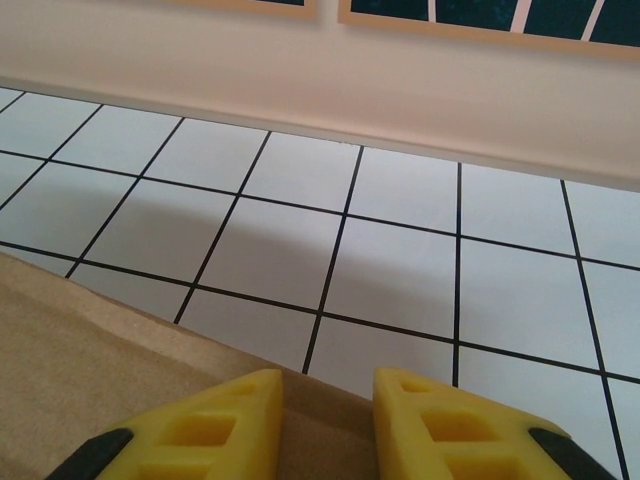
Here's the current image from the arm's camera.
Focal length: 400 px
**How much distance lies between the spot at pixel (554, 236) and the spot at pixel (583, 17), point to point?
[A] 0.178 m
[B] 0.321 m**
[A] 0.178 m

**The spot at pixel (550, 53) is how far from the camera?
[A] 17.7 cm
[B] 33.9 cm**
[B] 33.9 cm

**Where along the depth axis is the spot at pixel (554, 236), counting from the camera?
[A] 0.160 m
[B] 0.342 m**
[B] 0.342 m

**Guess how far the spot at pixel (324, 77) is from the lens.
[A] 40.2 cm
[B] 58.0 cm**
[A] 40.2 cm

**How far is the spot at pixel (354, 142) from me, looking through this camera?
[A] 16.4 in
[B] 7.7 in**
[A] 16.4 in

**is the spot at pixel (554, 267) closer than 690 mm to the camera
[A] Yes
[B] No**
[A] Yes

